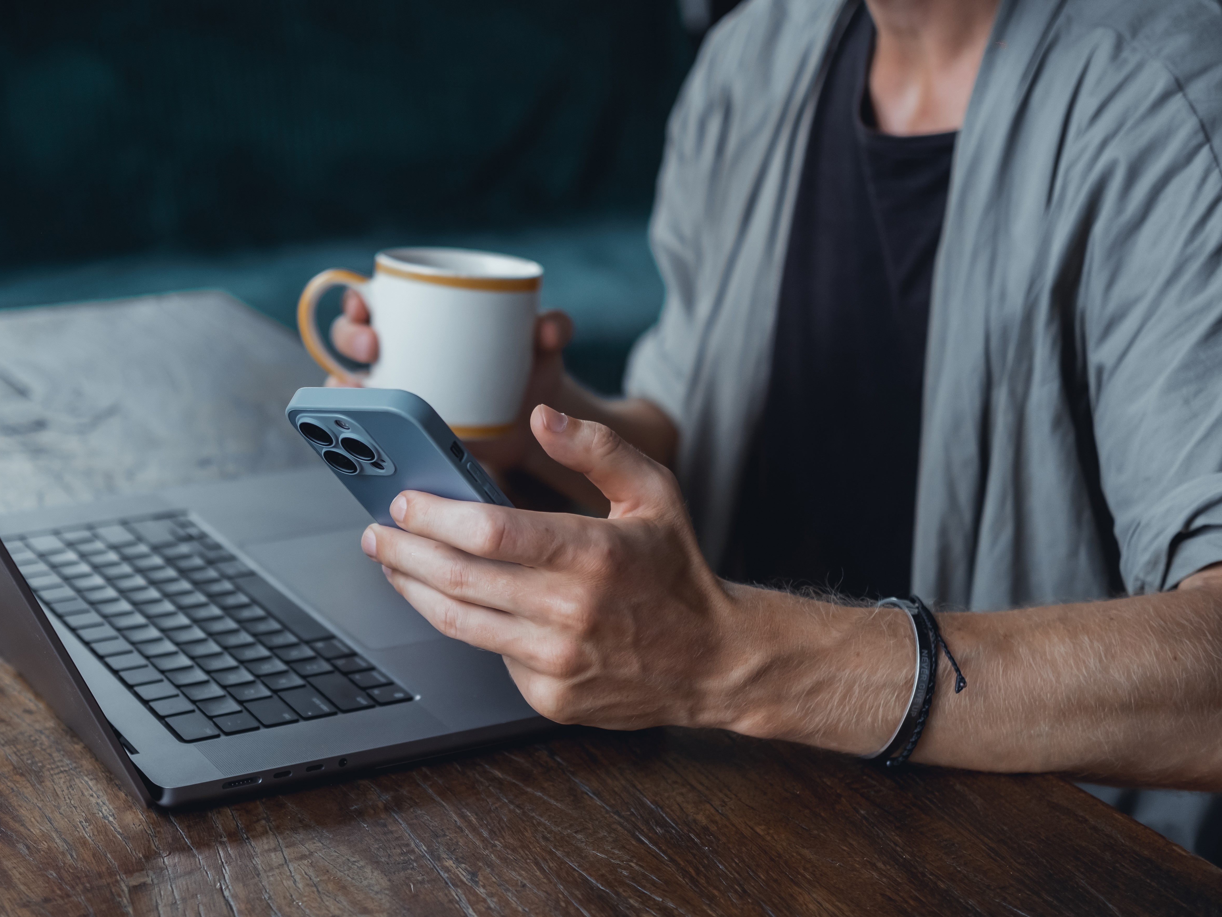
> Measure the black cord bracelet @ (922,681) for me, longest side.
about 6.6 centimeters
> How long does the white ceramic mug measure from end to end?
about 12.0 centimeters
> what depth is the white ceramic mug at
about 94.2 centimeters
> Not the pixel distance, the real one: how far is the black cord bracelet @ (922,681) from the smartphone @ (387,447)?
about 25.1 centimeters
